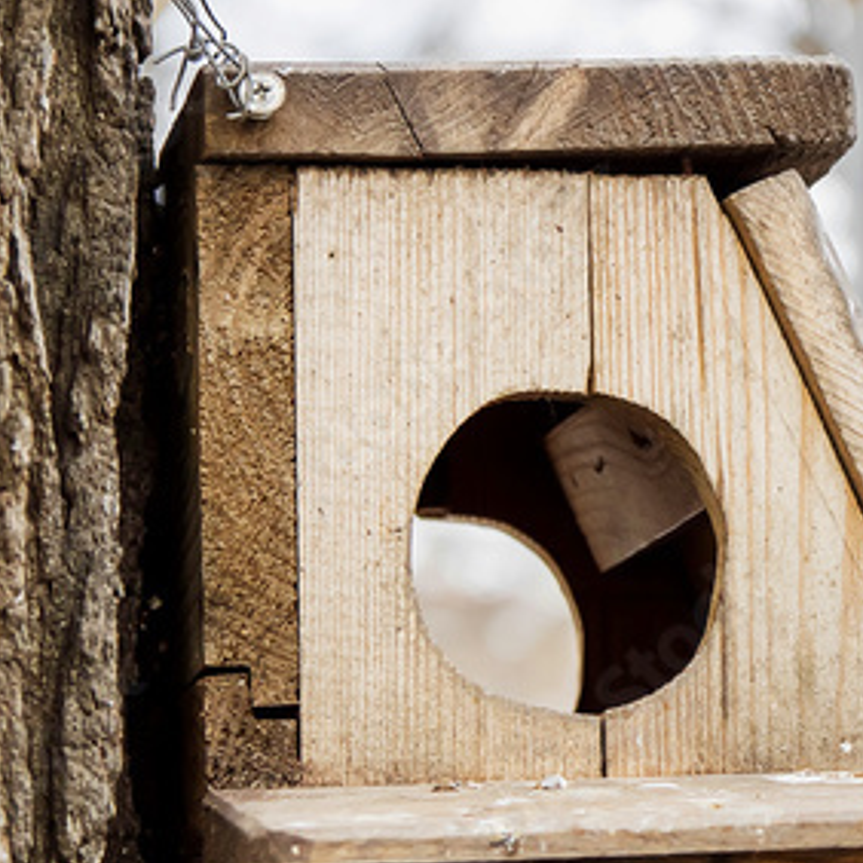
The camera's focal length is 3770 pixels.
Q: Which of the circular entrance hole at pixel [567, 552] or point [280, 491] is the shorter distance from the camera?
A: It's point [280, 491].
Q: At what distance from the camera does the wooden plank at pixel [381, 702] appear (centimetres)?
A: 82.9 centimetres, roughly.
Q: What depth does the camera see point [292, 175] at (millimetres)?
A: Maybe 841 millimetres.
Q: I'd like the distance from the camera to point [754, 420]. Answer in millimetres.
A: 853 millimetres from the camera.
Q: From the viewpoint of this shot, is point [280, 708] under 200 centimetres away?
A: Yes.
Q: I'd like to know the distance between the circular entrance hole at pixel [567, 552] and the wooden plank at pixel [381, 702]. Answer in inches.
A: About 7.8 inches.
